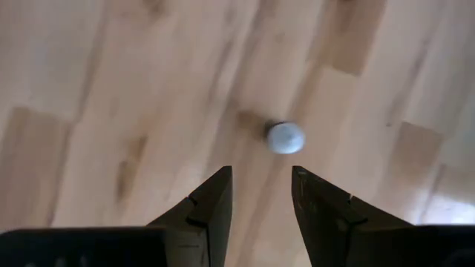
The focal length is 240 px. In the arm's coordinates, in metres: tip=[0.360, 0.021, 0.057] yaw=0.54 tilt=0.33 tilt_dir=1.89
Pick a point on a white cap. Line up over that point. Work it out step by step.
White cap: pixel (286, 136)
Where the gripper would land: (248, 156)
Error right in the image ≈ 0.019 m
Error up in the image ≈ 0.016 m
Image right, in the arm's axes = (cos(yaw), sin(yaw)) = (cos(0.54), sin(0.54)) = (0.858, 0.514)
Image up, in the arm's axes = (-sin(yaw), cos(yaw)) = (-0.514, 0.858)
Move = error right × image right + error up × image up = 0.019 × (0.858, 0.514) + 0.016 × (-0.514, 0.858) = (0.008, 0.023) m
New position = tip + move = (0.360, 0.021) + (0.008, 0.023) = (0.368, 0.044) m
Length of the move = √(0.008² + 0.023²) = 0.024 m
Lined up already (within 0.02 m)? 0.024 ≥ 0.02, so no
